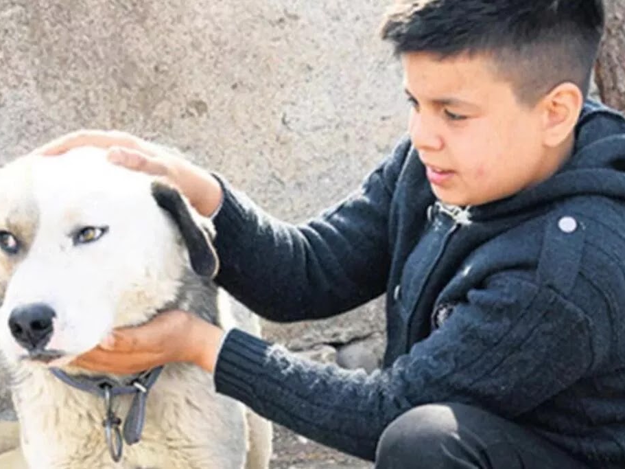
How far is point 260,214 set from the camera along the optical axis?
9.96 ft

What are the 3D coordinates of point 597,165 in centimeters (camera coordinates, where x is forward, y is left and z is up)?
(259, -51, 12)

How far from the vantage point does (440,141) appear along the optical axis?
255 cm

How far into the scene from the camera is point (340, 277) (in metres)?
3.11

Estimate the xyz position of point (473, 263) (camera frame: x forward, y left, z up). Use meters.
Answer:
(2.58, -0.29, -0.05)

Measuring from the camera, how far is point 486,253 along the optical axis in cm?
257

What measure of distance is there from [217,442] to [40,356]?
578 mm

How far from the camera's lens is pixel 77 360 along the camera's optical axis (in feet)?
9.01

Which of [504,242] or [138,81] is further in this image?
[138,81]

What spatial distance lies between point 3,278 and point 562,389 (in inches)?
41.3

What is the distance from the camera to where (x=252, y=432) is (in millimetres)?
3486

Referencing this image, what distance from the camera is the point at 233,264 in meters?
2.99

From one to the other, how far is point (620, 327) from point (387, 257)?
2.45 feet

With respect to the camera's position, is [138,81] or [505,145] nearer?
[505,145]

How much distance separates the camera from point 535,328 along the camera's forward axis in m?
2.46

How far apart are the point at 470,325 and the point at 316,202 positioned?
7.35ft

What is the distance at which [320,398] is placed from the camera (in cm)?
260

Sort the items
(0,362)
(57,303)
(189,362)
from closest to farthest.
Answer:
(57,303), (189,362), (0,362)

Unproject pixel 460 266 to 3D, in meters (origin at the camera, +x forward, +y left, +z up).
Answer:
(2.68, -0.28, -0.06)

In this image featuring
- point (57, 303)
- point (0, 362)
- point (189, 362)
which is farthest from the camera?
point (0, 362)

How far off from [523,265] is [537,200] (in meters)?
0.14

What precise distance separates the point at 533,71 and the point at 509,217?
0.27 metres

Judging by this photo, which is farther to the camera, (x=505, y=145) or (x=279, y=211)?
(x=279, y=211)
